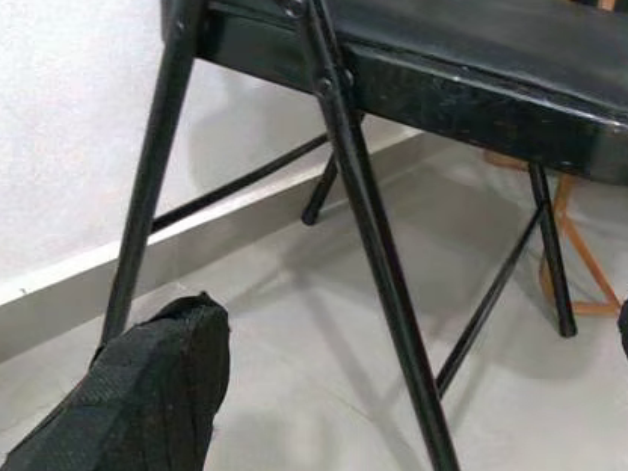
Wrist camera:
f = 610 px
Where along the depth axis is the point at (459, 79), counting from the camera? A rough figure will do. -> 0.37 m.
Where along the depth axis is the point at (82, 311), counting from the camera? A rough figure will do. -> 0.74 m.
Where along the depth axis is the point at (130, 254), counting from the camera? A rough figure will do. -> 0.59 m.
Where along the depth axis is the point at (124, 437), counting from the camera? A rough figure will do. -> 0.07 m.
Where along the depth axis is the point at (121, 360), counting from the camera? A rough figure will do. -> 0.08 m.
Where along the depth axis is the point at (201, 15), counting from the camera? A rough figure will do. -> 0.44 m.
